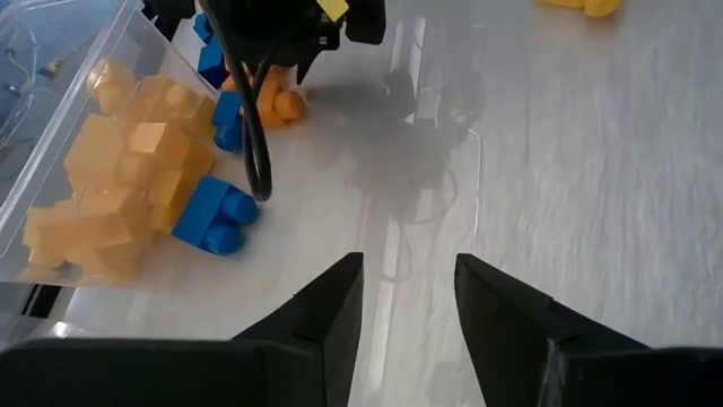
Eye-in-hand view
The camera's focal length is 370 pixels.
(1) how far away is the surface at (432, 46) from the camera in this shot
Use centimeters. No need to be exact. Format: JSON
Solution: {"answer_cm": 35}
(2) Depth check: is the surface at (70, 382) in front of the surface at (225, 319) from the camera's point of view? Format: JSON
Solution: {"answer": true}
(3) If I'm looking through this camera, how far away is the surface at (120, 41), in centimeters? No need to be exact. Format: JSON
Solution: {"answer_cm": 27}
